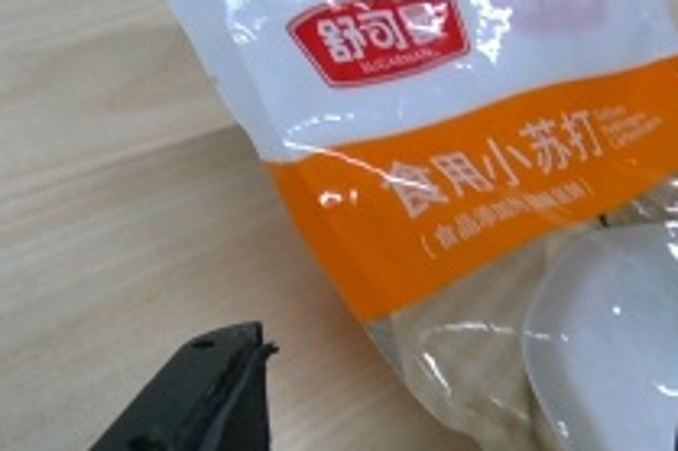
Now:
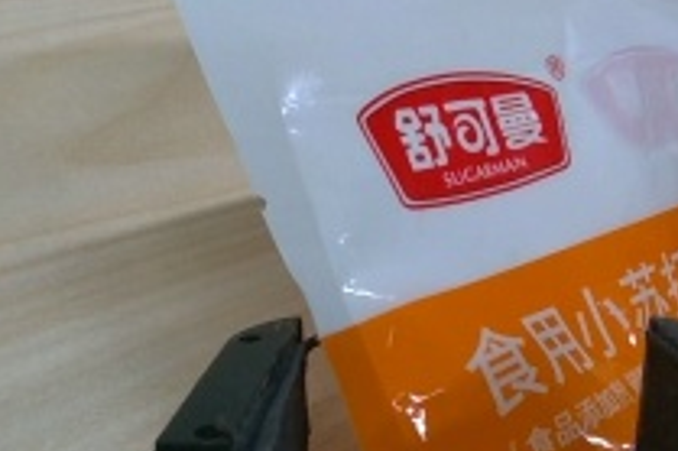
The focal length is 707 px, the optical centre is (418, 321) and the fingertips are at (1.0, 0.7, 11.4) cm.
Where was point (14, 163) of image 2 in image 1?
[66, 114]
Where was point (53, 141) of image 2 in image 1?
[93, 97]
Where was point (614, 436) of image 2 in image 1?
[511, 234]
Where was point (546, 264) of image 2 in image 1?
[452, 122]
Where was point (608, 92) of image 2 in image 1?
out of view
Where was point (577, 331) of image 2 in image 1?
[481, 168]
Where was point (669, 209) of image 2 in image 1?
[570, 81]
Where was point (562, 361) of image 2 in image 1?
[464, 184]
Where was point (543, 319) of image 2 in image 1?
[450, 159]
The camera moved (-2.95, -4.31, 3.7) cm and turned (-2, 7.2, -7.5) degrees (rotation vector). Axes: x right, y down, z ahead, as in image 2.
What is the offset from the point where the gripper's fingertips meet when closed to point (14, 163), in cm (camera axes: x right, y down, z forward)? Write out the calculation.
Same point in image 1: (66, 114)
Lens distortion: small
With the camera's turn undone = (66, 114) rotated by (2, -7.2, 7.5) degrees = (-23, 16)
Parallax in y = 16 − 163 = -147 px
Pixels from centre = 16 − 321 = -305 px
Depth = (focal length × move down − pixels from centre × move ahead) / parallax = (707 × (-4.31) − (-305) × 3.7) / (-147) = (-3047.17 − (-1128.5)) / (-147) = -1918.67 / (-147) = 13.1 cm
Right of the camera = (x − centre x) × depth / focal length = (14 − 418) × 13.1 / 707 = -7.5 cm
Down from the camera = (y − centre y) × depth / focal length = (163 − 321) × 13.1 / 707 = -2.9 cm
From the fingertips = (right, down, depth) − fingertips = (-7.5, -2.9, 13.1) − (1.0, 0.7, 11.4) = (-8.5, -3.6, 1.7) cm
Between the fingers? no
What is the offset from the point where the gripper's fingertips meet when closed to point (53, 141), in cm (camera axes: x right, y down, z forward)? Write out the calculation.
Same point in image 1: (93, 97)
Lens distortion: small
With the camera's turn undone = (93, 97) rotated by (2, -7.2, 7.5) degrees = (11, 3)
Parallax in y = 3 − 141 = -138 px
Pixels from centre = 3 − 321 = -318 px
Depth = (focal length × move down − pixels from centre × move ahead) / parallax = (707 × (-4.31) − (-318) × 3.7) / (-138) = (-3047.17 − (-1176.6)) / (-138) = -1870.57 / (-138) = 13.6 cm
Right of the camera = (x − centre x) × depth / focal length = (53 − 418) × 13.6 / 707 = -7.0 cm
Down from the camera = (y − centre y) × depth / focal length = (141 − 321) × 13.6 / 707 = -3.5 cm
From the fingertips = (right, down, depth) − fingertips = (-7.0, -3.5, 13.6) − (1.0, 0.7, 11.4) = (-8.0, -4.2, 2.2) cm
Between the fingers? no
